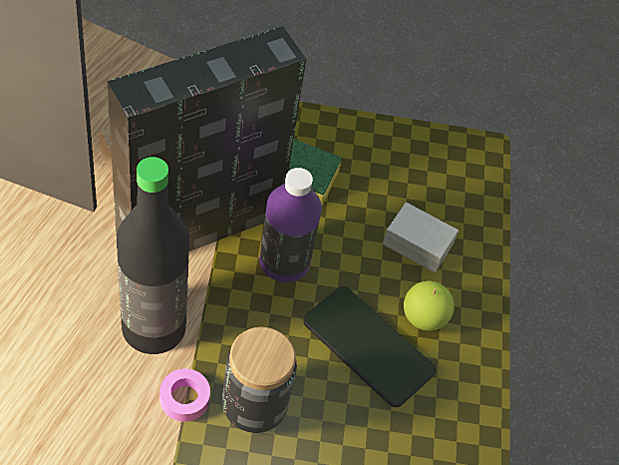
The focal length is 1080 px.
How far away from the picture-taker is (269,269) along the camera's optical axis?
4.311 ft

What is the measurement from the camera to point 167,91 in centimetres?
109.5

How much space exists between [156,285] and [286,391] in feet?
0.58

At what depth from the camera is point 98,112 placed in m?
1.45

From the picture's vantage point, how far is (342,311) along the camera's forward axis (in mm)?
1300

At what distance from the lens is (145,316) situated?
1178 mm

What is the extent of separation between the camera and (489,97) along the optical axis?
2451mm

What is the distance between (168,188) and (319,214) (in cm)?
17.6

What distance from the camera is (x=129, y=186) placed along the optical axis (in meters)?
1.17

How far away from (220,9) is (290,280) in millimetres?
1340

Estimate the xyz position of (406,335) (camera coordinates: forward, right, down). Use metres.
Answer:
(1.300, 0.116, 0.124)

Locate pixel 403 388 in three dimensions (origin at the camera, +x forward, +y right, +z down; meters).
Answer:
(1.250, 0.108, 0.181)

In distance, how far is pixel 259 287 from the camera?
1.31 metres

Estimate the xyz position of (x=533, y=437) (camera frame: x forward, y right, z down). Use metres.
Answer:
(1.978, 0.409, 0.374)

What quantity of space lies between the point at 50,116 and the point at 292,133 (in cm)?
29.9

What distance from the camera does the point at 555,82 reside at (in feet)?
8.21
